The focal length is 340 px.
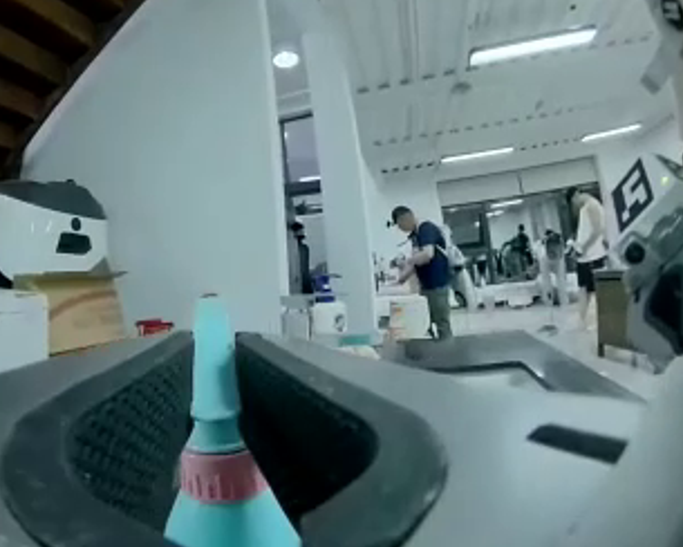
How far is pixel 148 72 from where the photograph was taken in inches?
49.29

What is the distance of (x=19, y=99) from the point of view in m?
1.055

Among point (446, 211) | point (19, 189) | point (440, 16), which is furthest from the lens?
point (446, 211)

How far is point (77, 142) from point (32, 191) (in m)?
0.780

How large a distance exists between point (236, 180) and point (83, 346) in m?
0.779

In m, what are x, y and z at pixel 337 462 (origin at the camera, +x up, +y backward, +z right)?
(-0.046, -0.085, 0.001)

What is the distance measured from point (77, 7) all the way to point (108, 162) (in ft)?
2.802

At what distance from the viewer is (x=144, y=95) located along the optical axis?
1.259 meters

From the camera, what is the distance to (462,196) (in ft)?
20.186

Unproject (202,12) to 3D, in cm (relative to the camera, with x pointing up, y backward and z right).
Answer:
(123.5, -119.8, -57.9)

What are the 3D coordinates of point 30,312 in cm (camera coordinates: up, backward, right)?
(-14.6, -59.1, -69.9)

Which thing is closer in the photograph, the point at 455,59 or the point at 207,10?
the point at 207,10

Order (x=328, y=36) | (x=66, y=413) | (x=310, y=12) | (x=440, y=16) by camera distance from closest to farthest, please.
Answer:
(x=66, y=413), (x=310, y=12), (x=328, y=36), (x=440, y=16)

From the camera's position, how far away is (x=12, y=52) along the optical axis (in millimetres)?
822

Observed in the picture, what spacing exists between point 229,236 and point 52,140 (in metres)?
1.421

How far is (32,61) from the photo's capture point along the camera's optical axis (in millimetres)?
943

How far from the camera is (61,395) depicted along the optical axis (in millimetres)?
59

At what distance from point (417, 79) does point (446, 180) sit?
119.97 inches

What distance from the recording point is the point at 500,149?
4972 millimetres

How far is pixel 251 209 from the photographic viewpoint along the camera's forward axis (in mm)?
1185

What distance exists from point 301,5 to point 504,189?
17.029ft

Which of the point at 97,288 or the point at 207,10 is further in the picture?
the point at 207,10

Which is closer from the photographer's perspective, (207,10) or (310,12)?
(207,10)
